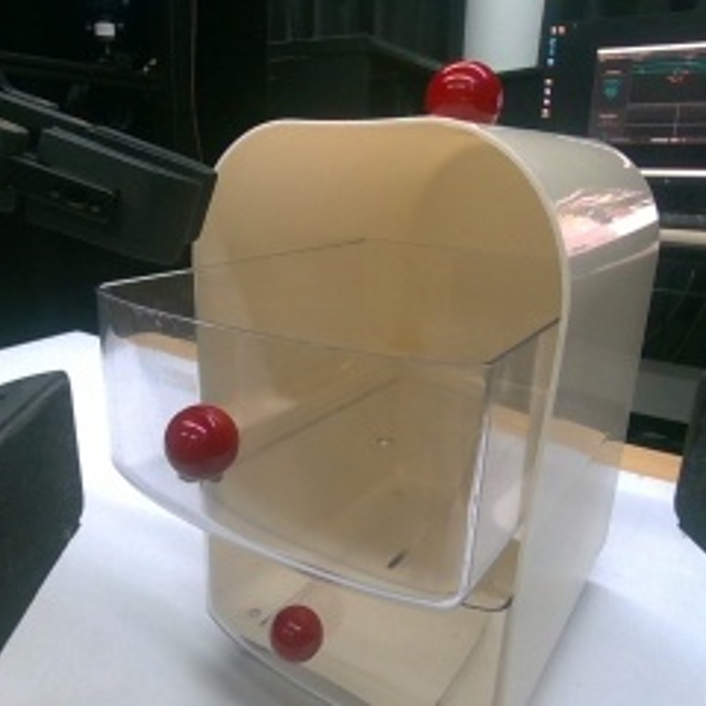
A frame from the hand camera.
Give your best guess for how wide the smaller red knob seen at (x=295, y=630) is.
I'd say 0.6 in.
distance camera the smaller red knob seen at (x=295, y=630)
Somewhere near 7.9 in.
